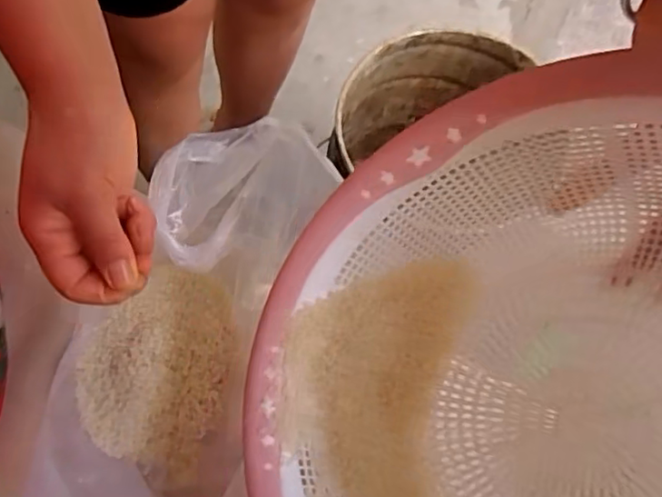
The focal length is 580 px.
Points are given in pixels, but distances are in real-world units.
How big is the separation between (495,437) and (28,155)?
30.3cm

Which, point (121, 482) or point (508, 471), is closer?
point (508, 471)

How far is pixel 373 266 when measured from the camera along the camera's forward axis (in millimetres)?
355

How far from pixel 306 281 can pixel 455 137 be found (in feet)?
0.348

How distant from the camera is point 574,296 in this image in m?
0.342

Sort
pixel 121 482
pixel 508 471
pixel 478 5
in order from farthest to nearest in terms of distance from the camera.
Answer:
pixel 478 5
pixel 121 482
pixel 508 471

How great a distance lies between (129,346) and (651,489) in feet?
1.031

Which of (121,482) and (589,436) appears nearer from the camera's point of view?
(589,436)

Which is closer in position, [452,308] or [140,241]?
[140,241]

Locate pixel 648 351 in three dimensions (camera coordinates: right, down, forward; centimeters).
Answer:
(14.9, 5.2, 31.5)

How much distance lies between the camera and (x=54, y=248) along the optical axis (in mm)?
299

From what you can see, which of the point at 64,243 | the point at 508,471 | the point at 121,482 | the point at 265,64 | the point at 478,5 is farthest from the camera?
the point at 478,5

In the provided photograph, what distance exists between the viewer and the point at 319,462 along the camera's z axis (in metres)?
0.327

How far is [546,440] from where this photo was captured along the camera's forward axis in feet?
1.078

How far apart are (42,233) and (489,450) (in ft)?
0.912

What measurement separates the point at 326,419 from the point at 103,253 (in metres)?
0.159

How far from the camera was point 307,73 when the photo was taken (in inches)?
47.51

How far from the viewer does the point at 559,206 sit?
345 millimetres

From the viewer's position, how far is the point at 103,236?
295mm

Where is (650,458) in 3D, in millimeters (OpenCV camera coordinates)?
(146, 100, 299)

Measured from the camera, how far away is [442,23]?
1.318 meters

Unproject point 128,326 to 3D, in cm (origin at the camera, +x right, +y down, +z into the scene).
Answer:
(-15.2, 5.8, 41.3)

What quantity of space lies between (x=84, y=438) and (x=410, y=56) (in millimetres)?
713
